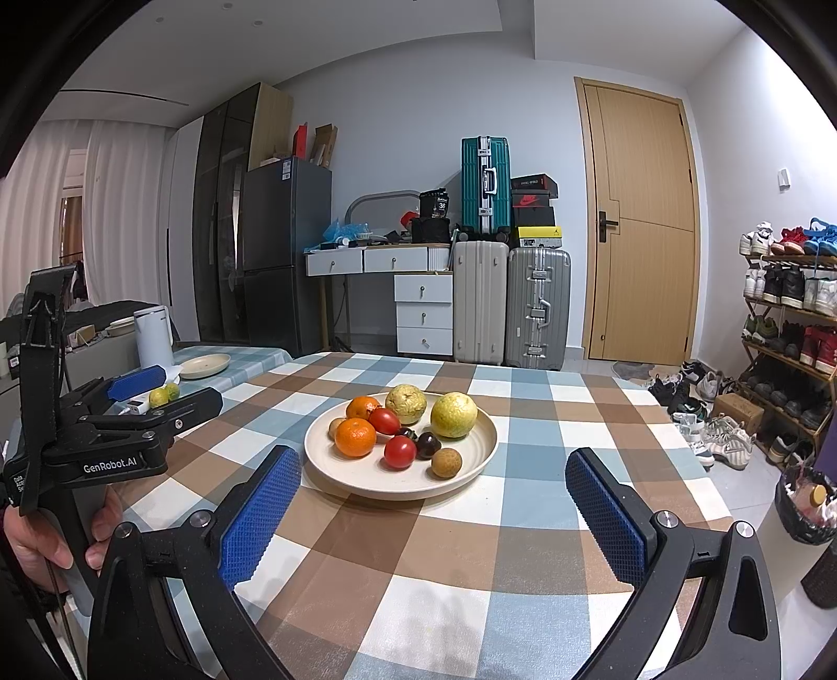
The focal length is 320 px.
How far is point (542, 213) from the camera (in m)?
1.654
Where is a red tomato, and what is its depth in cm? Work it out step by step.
Position in the image: (399, 452)
Endpoints: (388, 464), (411, 440)
Apparent size = sqrt((411 - 388)^2 + (464 - 440)^2) = 33 px
Physical size: about 3.1 cm
Distance from the camera = focal length * physical size / apparent size = 320 * 3.1 / 33 = 30.1 cm
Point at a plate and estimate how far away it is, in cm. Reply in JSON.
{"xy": [367, 475], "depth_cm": 28.5}
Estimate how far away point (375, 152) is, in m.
2.068
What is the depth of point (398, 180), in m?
2.106
